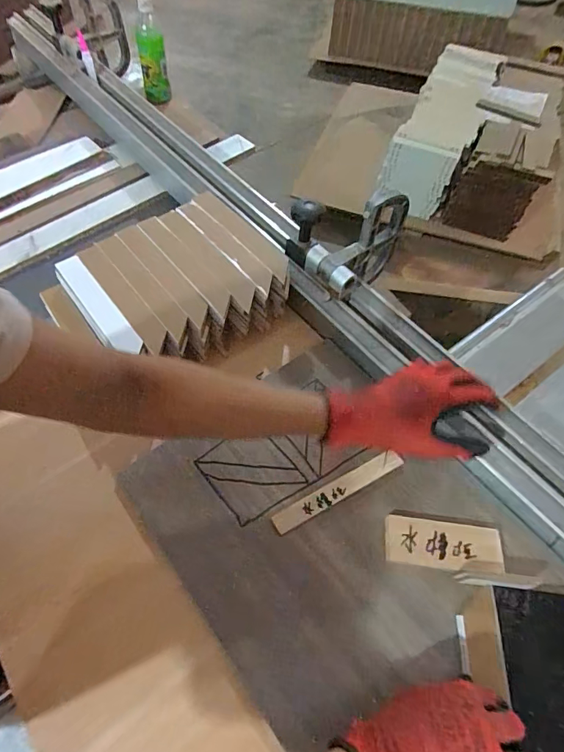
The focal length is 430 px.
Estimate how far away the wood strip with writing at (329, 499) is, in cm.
52.6
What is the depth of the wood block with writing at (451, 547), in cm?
48.9
